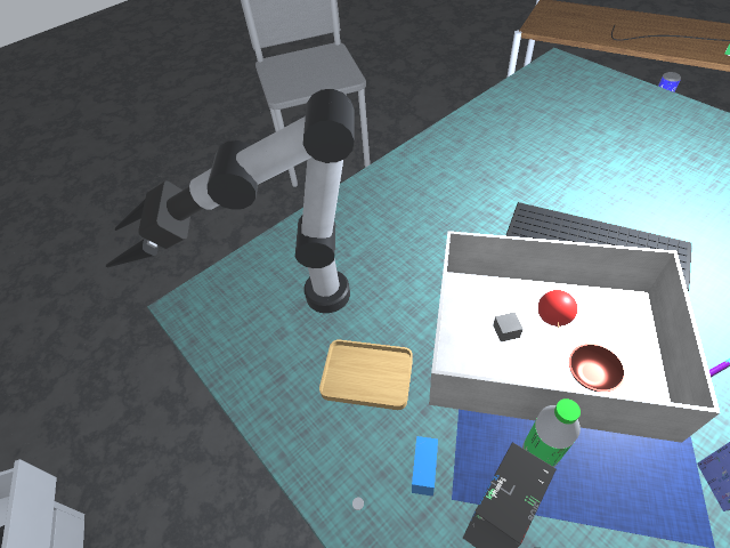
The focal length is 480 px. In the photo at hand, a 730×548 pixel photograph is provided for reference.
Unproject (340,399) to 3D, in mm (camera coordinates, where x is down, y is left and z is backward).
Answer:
(217, 43, -834)

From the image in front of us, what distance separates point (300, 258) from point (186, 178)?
6.247ft

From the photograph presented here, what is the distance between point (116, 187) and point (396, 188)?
6.253ft

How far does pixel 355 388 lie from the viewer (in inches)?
33.70

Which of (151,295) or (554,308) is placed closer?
(554,308)

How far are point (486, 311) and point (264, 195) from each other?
1.674m

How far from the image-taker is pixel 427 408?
0.827 m

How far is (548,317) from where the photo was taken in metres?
0.872

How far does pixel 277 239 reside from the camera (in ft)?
3.612

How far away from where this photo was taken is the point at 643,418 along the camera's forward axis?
0.722 metres

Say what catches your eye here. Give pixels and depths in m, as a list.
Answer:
- block (508, 327): 0.875 m
- bowl (597, 368): 0.842 m
- bottle (553, 432): 0.654 m

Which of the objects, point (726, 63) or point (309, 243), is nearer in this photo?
point (309, 243)

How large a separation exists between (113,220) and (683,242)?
7.605ft

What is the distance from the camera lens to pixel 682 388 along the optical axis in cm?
76.5

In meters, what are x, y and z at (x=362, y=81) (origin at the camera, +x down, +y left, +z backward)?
(-0.838, 0.012, -2.094)

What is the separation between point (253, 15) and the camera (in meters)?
2.118

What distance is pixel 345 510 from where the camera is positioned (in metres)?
0.736

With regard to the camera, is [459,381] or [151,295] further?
[151,295]
